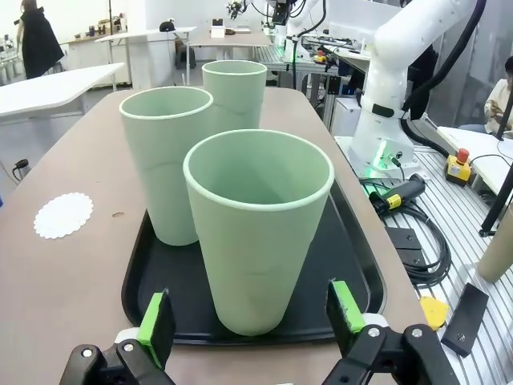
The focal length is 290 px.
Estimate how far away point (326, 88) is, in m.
2.19
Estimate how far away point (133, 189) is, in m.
0.40
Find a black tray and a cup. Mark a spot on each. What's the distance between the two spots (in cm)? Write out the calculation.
Black tray: at (159, 266), depth: about 29.4 cm
Cup: at (259, 184), depth: about 21.8 cm
Offset across the image: about 13.6 cm
Depth offset = 29.4 - 21.8 = 7.6 cm
Total distance = sqrt(offset across the image^2 + depth offset^2) = sqrt(13.6^2 + 7.6^2) = 15.6 cm
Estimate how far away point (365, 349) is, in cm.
7.9
